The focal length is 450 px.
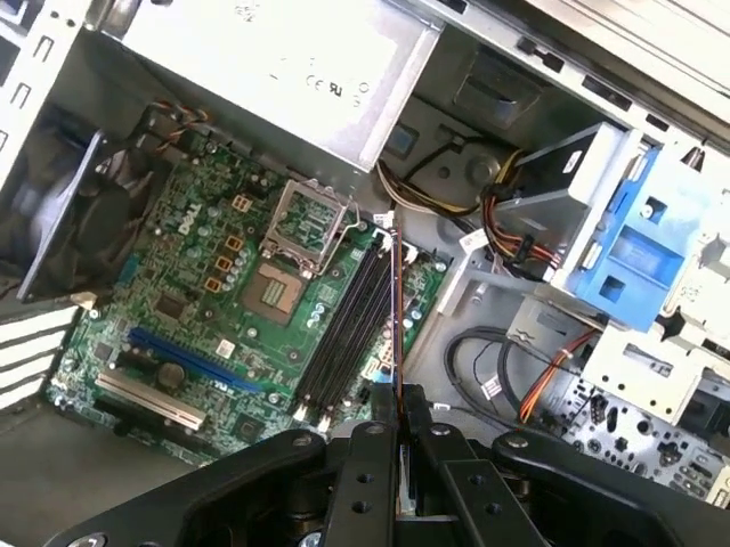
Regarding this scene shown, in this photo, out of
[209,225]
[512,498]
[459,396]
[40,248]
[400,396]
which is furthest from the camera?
[459,396]

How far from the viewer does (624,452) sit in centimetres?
30.8

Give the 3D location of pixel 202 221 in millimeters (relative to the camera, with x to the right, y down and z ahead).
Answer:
(-128, -45, 352)

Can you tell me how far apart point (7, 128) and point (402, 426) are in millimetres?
205

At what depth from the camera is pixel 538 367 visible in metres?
0.39

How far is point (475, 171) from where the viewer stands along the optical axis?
374 mm

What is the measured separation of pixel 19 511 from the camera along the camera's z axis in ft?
0.85

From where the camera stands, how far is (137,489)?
0.32m

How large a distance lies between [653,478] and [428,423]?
234 mm

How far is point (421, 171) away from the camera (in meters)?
0.37

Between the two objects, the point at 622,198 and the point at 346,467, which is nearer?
the point at 346,467

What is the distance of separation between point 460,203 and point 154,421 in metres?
0.30

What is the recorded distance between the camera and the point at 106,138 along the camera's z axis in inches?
8.41

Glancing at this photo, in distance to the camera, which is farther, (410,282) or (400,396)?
(410,282)

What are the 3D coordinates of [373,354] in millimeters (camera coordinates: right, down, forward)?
(6, 62, 365)

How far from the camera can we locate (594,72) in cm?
21.2

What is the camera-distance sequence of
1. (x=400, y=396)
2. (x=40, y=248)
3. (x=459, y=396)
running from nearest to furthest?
(x=400, y=396)
(x=40, y=248)
(x=459, y=396)

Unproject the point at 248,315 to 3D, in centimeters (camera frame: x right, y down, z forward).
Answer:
(-9.4, 2.9, 36.1)

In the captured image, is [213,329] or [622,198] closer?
[622,198]

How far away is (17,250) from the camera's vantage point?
0.704 ft

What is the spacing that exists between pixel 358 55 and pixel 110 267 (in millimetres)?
202

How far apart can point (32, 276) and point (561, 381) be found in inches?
15.38

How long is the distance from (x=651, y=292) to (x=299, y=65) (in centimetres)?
20.4
